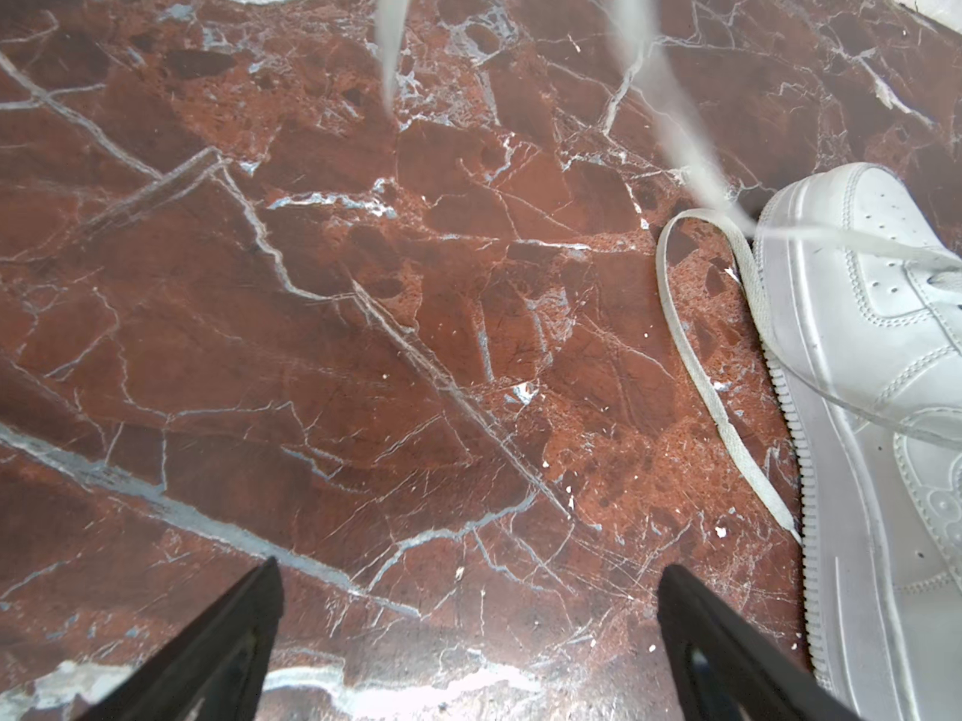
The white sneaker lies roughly 203 mm from the fingertips.
